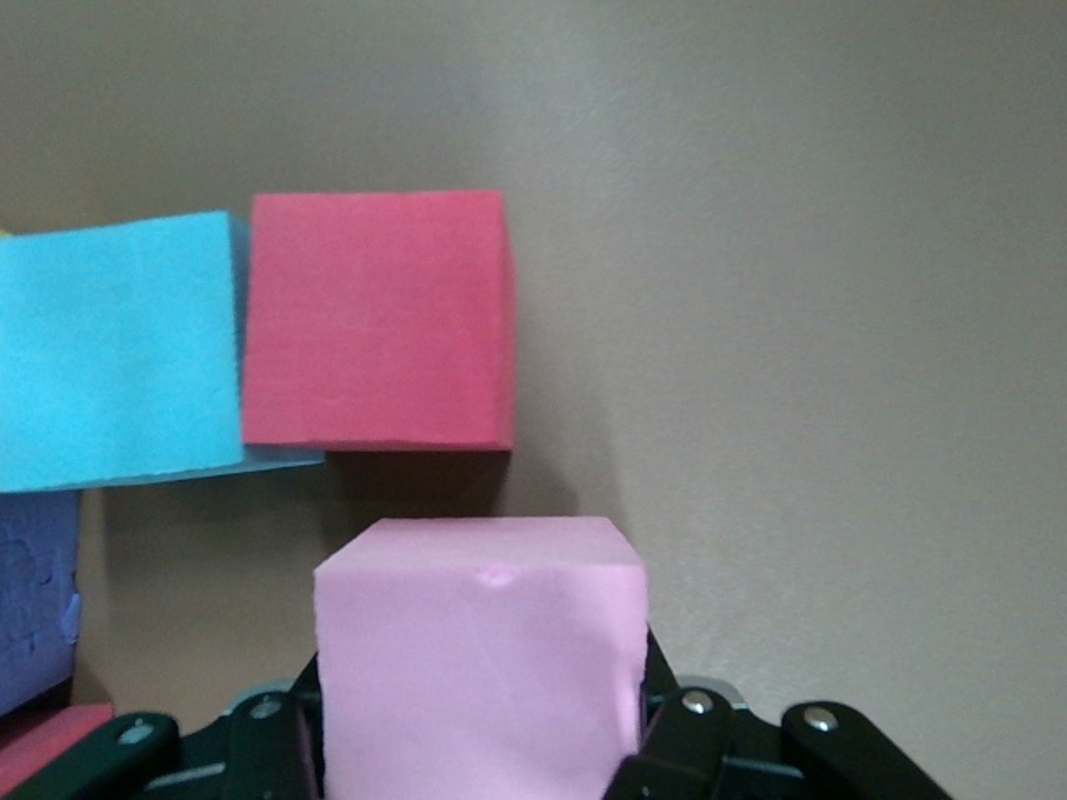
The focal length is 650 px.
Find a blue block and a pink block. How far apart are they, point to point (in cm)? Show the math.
Blue block: pixel (120, 315), depth ≈ 14.7 cm
Pink block: pixel (484, 640), depth ≈ 11.5 cm
Offset in the image plane ≈ 10.7 cm
Depth offset = 14.7 - 11.5 = 3.2 cm
Total distance = sqrt(offset in the image plane^2 + depth offset^2) = sqrt(10.7^2 + 3.2^2) = 11.2 cm
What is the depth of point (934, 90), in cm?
21.5
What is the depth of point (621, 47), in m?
0.217
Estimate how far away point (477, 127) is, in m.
0.215
